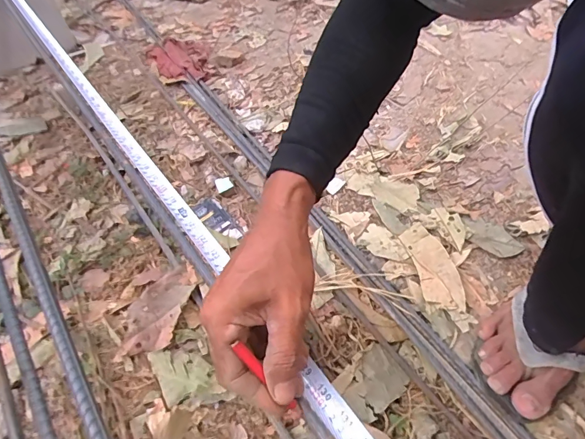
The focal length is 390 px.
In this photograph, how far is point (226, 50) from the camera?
0.958m

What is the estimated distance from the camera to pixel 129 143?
20.34 inches

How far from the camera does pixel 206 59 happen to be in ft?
3.077

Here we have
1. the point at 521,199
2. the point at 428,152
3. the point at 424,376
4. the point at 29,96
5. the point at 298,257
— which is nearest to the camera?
the point at 298,257

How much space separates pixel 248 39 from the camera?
997mm

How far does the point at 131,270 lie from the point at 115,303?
0.057 metres

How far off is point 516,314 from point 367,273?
0.188 m

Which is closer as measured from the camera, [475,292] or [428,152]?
[475,292]

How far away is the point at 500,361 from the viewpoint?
0.439 m

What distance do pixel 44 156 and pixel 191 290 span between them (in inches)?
18.59

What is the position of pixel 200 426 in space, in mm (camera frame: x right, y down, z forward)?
(-107, 243, 472)

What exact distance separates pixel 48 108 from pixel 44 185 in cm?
21.1

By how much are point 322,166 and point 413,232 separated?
30.8 cm

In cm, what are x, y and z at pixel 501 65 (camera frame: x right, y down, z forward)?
(44.4, -32.6, 80.3)

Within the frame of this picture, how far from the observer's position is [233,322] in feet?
0.877

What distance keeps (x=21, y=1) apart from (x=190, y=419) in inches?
33.52

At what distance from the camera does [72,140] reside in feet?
2.606

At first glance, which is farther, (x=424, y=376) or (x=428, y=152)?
(x=428, y=152)

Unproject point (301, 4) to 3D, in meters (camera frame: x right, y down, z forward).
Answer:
(0.027, -0.610, 1.091)

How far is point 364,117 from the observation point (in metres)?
0.351

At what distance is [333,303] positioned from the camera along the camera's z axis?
1.754 feet

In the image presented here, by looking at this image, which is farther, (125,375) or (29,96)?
(29,96)

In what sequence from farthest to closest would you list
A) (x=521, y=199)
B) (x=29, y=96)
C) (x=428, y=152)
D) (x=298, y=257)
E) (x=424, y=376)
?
1. (x=29, y=96)
2. (x=428, y=152)
3. (x=521, y=199)
4. (x=424, y=376)
5. (x=298, y=257)
